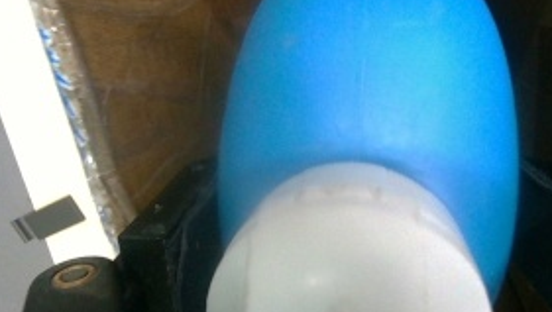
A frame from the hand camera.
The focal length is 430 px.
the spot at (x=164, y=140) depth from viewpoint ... 9.6 cm
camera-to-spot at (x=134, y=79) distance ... 8.9 cm
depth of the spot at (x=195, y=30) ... 11.3 cm
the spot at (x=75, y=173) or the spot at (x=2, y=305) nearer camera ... The spot at (x=75, y=173)
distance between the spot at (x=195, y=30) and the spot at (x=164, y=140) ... 3.4 cm
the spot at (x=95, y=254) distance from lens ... 33.2 cm
